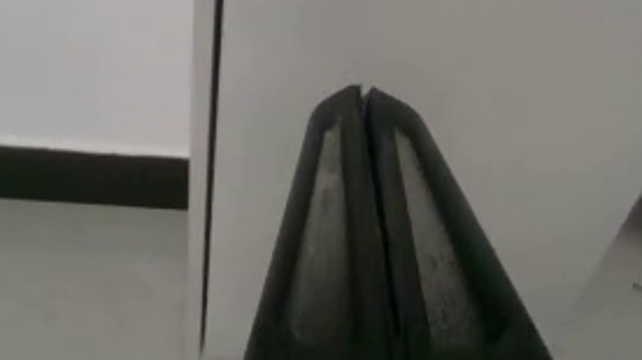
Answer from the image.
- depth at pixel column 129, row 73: 0.714m
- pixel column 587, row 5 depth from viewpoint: 0.345m
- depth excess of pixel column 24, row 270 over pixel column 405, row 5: 0.424m
